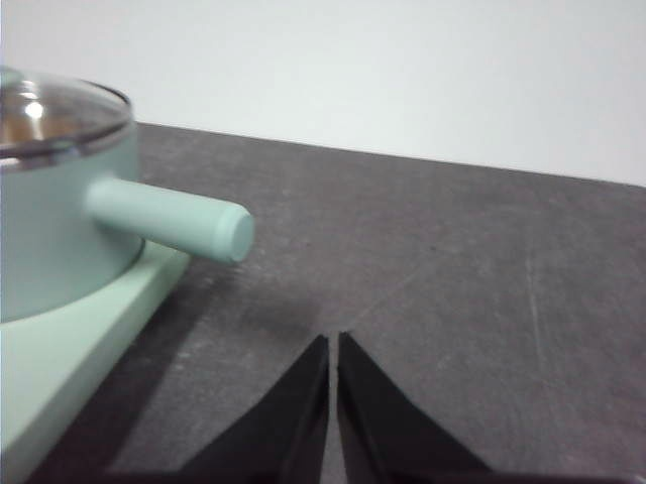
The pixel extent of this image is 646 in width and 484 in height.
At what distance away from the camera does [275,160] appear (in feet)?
2.127

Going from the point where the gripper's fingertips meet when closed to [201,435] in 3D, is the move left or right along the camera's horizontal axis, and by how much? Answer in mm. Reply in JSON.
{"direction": "left", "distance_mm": 73}

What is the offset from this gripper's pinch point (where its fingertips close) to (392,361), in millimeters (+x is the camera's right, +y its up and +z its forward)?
(42, -55, 195)

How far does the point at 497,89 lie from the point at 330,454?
1.899 feet

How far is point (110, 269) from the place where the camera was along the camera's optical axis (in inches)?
10.56

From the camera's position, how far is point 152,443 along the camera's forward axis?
0.245 m

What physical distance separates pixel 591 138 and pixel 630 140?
0.054 meters

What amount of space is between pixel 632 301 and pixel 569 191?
0.282 m

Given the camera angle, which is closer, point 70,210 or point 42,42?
point 70,210

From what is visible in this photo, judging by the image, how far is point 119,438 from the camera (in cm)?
24.6

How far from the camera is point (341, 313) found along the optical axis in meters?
0.361

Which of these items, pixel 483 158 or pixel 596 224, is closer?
pixel 596 224

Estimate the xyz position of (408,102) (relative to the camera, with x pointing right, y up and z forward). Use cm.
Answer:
(11.5, 20.7, 68.1)

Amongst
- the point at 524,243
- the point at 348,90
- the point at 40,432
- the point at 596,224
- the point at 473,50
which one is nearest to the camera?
the point at 40,432

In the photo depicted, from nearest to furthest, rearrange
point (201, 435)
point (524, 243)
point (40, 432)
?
point (40, 432)
point (201, 435)
point (524, 243)

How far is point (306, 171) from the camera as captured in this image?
624mm

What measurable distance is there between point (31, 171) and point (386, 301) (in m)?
0.262

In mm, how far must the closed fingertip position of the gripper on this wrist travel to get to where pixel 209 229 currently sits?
118

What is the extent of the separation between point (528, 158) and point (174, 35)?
56.3 cm

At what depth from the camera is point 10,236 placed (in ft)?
0.710

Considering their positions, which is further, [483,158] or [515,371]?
[483,158]

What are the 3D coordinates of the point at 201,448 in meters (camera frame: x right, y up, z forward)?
(-0.070, -0.112, 0.246)

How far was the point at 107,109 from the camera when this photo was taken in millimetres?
290

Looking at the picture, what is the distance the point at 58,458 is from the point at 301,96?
1.899 feet

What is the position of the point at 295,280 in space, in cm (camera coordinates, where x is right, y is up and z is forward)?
(-3.1, -3.5, 39.3)

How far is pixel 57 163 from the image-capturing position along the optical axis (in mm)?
218

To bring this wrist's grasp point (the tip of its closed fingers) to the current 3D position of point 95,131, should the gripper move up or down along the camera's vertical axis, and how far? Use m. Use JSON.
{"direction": "up", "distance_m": 0.085}
